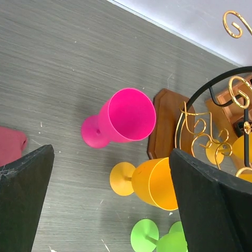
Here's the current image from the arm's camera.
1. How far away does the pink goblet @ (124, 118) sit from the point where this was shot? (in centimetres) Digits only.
39.4
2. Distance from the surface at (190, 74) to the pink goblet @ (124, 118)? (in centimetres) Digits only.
33.6
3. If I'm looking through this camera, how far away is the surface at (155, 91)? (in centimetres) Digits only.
55.6
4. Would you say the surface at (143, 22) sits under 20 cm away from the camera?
no
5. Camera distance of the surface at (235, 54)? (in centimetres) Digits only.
73.0
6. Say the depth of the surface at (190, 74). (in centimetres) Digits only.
62.9
